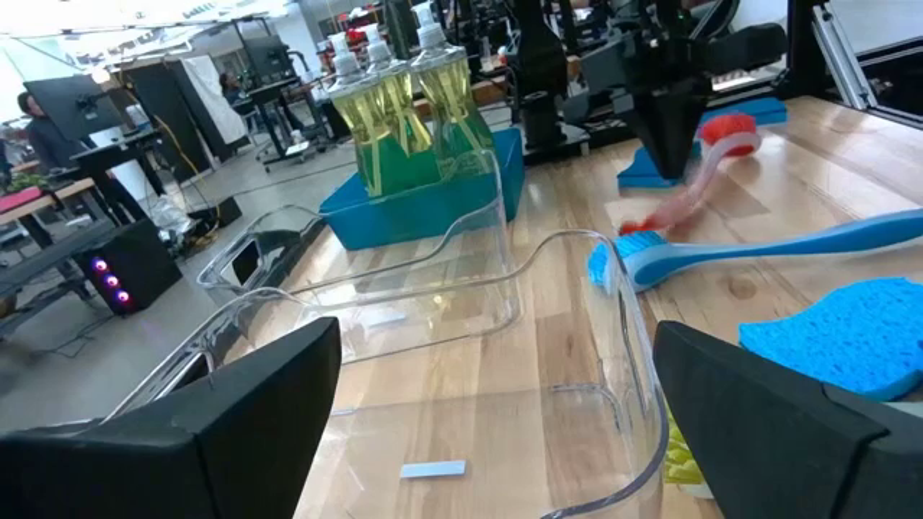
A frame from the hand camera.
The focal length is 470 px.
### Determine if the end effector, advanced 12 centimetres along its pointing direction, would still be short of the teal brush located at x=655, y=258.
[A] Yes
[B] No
A

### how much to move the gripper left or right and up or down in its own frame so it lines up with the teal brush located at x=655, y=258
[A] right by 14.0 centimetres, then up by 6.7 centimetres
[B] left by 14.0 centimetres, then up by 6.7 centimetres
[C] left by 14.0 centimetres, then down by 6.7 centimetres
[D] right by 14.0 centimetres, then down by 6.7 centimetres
D

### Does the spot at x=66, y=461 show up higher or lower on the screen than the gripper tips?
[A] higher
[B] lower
B

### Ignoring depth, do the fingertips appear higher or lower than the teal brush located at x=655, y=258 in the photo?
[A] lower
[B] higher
A

